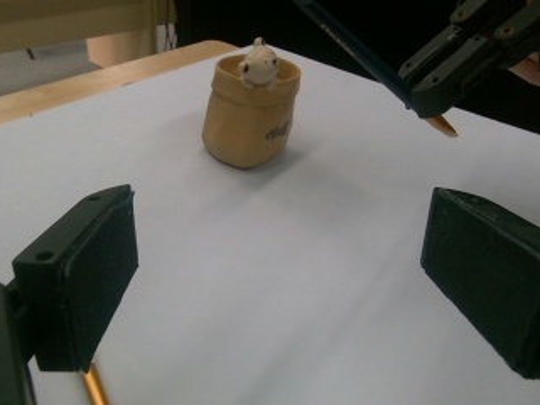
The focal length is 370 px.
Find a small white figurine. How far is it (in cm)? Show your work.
Pixel: (257, 66)
Endpoints: (255, 84), (262, 39)
Apparent size = √((262 - 255)² + (84 - 39)²) = 46 px
Real size ≈ 3.3 cm
Distance = focal length × real size / apparent size = 370 × 3.3 / 46 = 26.5 cm
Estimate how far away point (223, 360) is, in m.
0.188
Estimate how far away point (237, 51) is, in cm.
57.5
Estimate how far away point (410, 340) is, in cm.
20.9
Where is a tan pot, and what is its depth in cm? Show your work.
Pixel: (248, 113)
Endpoints: (207, 103), (292, 119)
Apparent size = √((292 - 207)² + (119 - 103)²) = 86 px
Real size ≈ 7.4 cm
Distance = focal length × real size / apparent size = 370 × 7.4 / 86 = 31.8 cm
